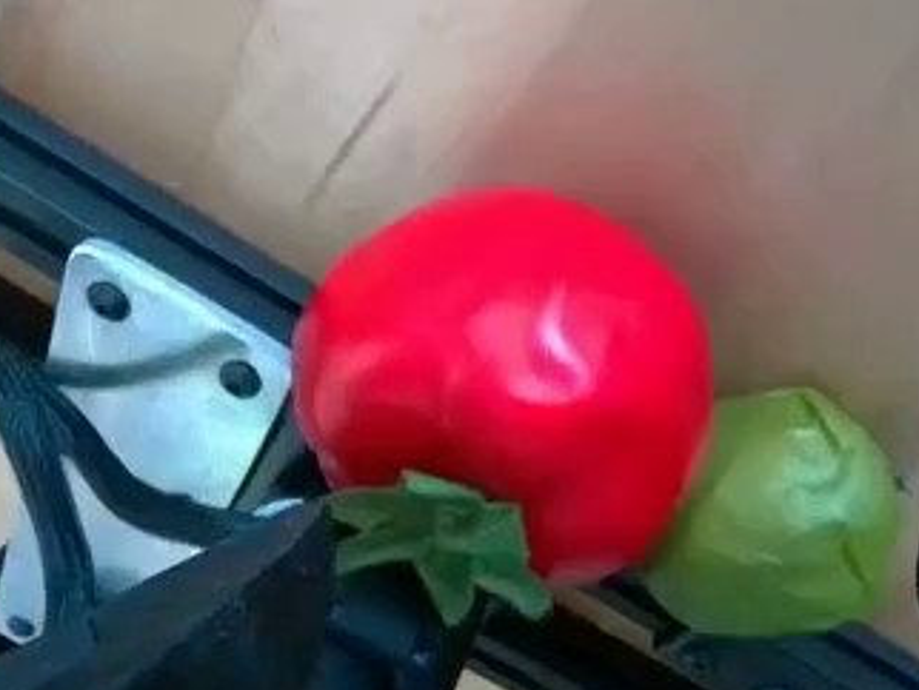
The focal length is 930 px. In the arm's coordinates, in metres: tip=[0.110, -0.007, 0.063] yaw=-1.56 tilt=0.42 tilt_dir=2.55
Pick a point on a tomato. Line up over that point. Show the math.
Tomato: pixel (503, 343)
Spot straight below the gripper: (651, 335)
Gap right in the picture ≈ -0.020 m
Gap up in the picture ≈ 0.001 m
Picture right, in the arm's axes = (cos(yaw), sin(yaw)) = (cos(-1.56), sin(-1.56)) = (0.011, -1.000)
Picture up, in the arm's axes = (-sin(yaw), cos(yaw)) = (1.000, 0.011)
Move = gap right * picture right + gap up * picture up = -0.020 * (0.011, -1.000) + 0.001 * (1.000, 0.011) = (0.001, 0.020) m
Goal = tip + move = (0.110, -0.007) + (0.001, 0.020) = (0.111, 0.013) m
Length of the move = sqrt(0.001^2 + 0.020^2) = 0.02002 m
Already lined up (within 0.02 m)? 0.02002 >= 0.02, so no
